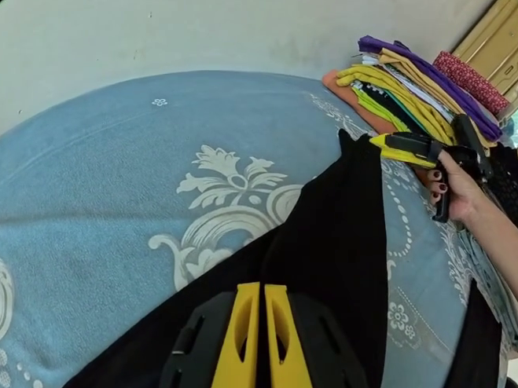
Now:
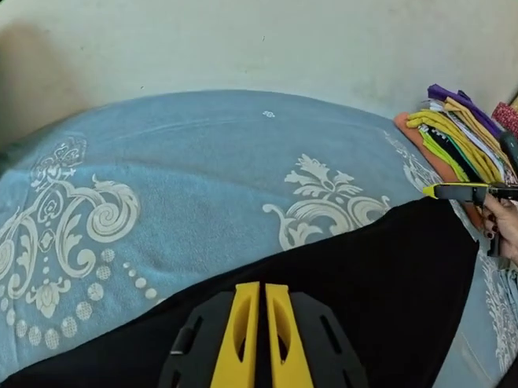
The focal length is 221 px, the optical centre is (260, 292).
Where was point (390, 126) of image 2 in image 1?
[318, 88]
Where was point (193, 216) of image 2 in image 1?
[67, 283]
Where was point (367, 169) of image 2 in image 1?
[291, 145]
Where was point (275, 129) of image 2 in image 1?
[166, 120]
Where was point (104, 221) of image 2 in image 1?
out of view
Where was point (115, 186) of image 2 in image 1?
out of view
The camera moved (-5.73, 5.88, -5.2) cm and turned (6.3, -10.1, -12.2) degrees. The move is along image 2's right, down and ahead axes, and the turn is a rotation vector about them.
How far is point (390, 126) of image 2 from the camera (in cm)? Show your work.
In image 1: (318, 88)
Lens distortion: too large to triangulate
Depth by eye ≈ 48.4 cm
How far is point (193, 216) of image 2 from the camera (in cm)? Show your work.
In image 1: (67, 283)
Lens distortion: too large to triangulate
Depth by eye ≈ 21.9 cm
